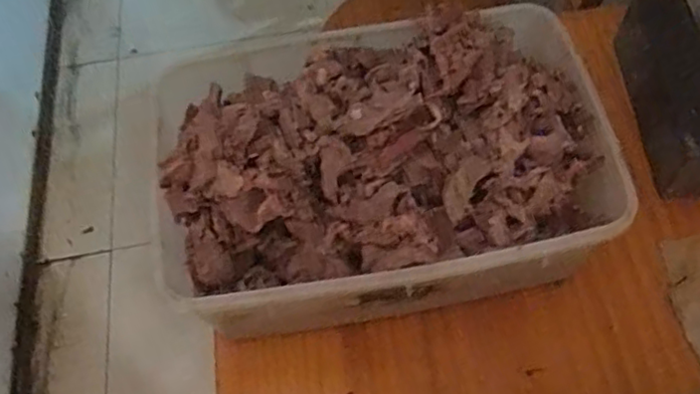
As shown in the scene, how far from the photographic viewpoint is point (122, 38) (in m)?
1.985

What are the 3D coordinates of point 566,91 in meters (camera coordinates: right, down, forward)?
(0.218, -0.107, 0.646)

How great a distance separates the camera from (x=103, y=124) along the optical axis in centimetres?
178.8

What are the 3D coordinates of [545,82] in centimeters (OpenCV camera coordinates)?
(19.5, -11.4, 64.0)

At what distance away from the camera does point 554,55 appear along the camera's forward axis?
2.271ft

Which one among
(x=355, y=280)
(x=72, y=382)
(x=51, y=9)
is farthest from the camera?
(x=51, y=9)

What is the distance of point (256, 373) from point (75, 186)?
120.8 centimetres

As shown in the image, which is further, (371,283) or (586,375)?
(586,375)

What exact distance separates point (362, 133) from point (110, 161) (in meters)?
1.342

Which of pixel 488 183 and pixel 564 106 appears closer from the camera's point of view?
pixel 488 183

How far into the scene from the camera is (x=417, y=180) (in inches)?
22.63

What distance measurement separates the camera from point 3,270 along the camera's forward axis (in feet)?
4.778

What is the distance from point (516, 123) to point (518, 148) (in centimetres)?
2.3

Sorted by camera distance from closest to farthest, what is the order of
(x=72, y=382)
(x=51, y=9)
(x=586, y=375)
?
(x=586, y=375)
(x=72, y=382)
(x=51, y=9)

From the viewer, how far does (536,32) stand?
0.684 metres

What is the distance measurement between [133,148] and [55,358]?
0.581m

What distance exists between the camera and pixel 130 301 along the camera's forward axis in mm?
1549

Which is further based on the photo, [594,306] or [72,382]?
[72,382]

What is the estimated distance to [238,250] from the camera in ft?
1.969

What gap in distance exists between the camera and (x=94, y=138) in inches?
69.01

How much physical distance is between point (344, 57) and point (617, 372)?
15.81 inches

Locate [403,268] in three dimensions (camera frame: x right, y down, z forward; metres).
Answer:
(0.045, 0.059, 0.535)

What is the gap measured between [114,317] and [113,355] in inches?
3.77
